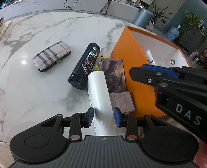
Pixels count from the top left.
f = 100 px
* **far object the picture box at 115,73 vs the white cylinder at 99,93:** the picture box
* **distance camera to the marble table at 38,90:** 0.187 m
* **viewer distance to the surface at 109,126:** 0.129 m
* **the plaid case at 51,56 observed depth:** 0.211 m
